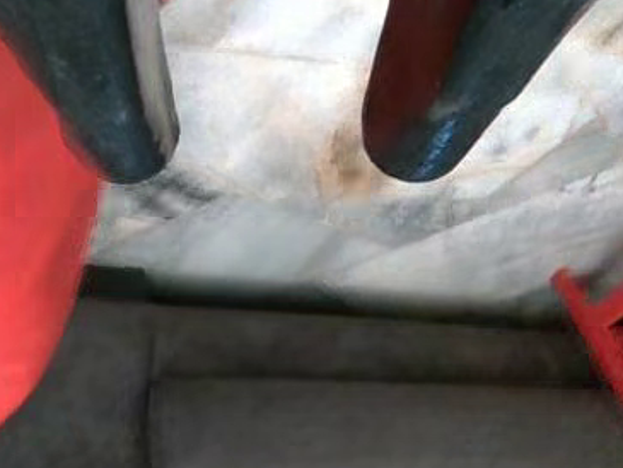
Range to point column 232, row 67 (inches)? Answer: 33.1 inches
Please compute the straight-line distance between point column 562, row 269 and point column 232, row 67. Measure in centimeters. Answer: 77.5 centimeters
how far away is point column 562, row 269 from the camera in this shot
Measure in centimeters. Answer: 130.6 centimeters
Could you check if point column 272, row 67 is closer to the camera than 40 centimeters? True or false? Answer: false
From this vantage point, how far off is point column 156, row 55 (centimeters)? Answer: 7.6 centimeters
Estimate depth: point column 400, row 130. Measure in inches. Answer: 3.6 inches
